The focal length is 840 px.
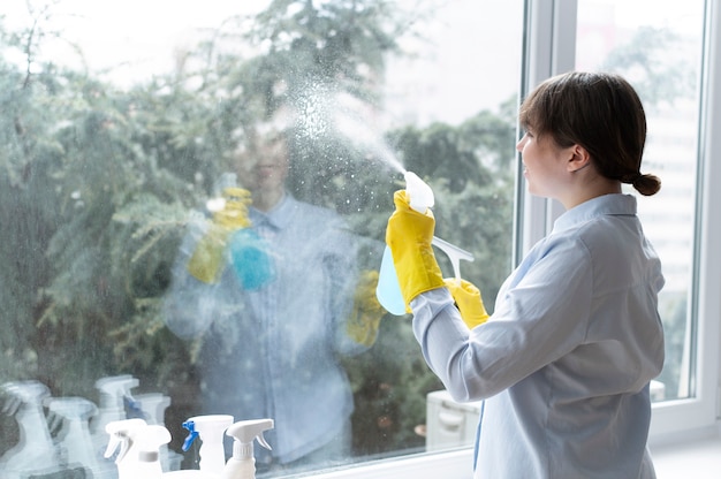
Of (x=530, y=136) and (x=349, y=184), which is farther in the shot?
(x=349, y=184)

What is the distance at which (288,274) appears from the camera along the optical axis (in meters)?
1.53

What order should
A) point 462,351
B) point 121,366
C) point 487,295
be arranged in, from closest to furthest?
point 462,351
point 121,366
point 487,295

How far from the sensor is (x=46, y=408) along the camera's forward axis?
1.31 meters

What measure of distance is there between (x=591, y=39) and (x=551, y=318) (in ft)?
3.44

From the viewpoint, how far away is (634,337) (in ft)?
3.82

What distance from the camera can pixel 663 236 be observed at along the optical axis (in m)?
2.13

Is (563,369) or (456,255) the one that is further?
(456,255)

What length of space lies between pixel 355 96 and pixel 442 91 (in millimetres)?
221

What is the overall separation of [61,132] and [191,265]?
0.30 metres

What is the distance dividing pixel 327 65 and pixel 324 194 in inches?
9.4

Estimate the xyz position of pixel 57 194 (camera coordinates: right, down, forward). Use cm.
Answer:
(-48, -7, 131)

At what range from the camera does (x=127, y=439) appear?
1214mm

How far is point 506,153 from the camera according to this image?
71.4 inches

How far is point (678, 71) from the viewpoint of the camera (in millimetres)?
2107

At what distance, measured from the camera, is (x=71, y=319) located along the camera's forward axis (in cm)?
134

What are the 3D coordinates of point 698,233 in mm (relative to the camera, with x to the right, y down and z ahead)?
(879, -16, 2180)

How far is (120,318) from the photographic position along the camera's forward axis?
4.51ft

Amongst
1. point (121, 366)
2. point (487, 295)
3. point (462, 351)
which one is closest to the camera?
point (462, 351)

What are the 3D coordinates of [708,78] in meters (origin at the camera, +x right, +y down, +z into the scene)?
(0.89, -0.41, 2.13)

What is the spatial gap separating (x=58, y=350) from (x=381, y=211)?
2.13 ft

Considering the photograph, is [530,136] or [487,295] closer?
[530,136]

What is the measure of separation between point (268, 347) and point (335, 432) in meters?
0.23
